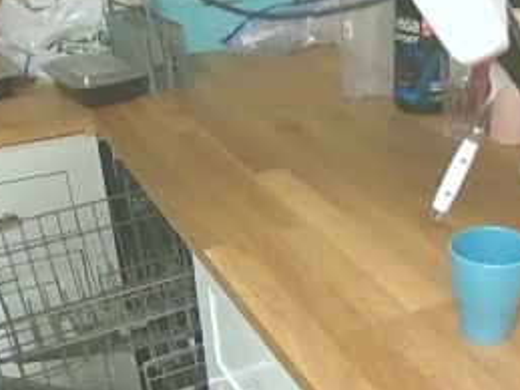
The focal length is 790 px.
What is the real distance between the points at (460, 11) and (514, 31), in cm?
11.3
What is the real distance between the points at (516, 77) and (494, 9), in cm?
7.0
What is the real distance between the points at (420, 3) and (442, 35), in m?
0.026
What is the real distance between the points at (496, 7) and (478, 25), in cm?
8.4
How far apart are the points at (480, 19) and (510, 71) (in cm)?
13.2
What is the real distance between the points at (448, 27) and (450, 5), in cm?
1.5
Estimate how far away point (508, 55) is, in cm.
62.6
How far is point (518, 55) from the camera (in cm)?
62.6
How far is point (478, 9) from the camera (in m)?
0.510
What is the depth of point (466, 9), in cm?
51.1
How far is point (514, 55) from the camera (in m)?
0.626
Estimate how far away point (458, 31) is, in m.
0.522
